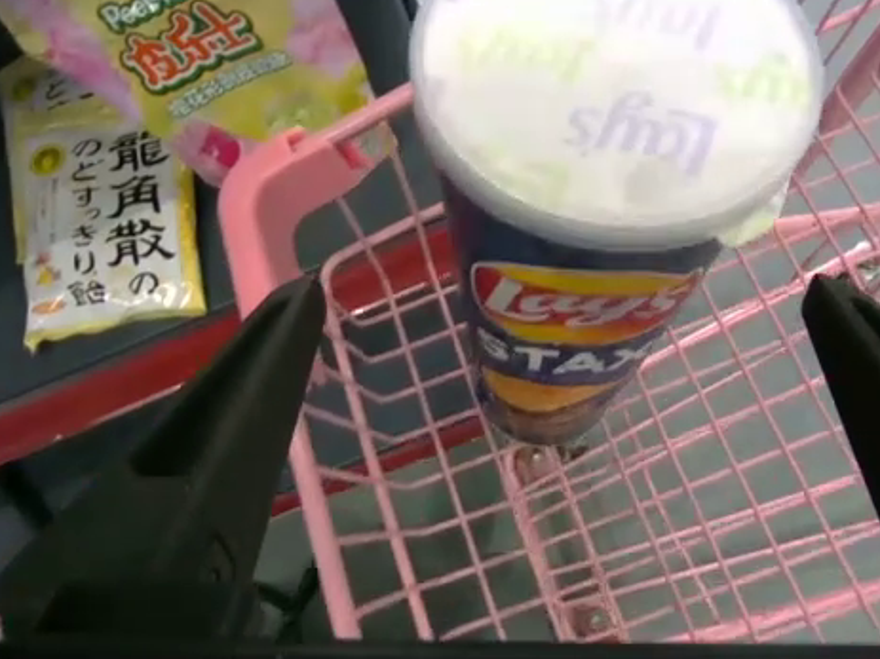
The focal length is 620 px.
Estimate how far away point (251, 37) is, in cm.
33.4
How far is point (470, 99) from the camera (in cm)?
9.0
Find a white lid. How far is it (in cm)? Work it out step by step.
Pixel: (618, 90)
Endpoints: (417, 112), (818, 112)
Size in pixels = 818 - 417 = 401 px
True size ≈ 5.9 cm
Depth = focal length × true size / size in pixels = 620 × 5.9 / 401 = 9.1 cm
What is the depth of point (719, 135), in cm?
8.8
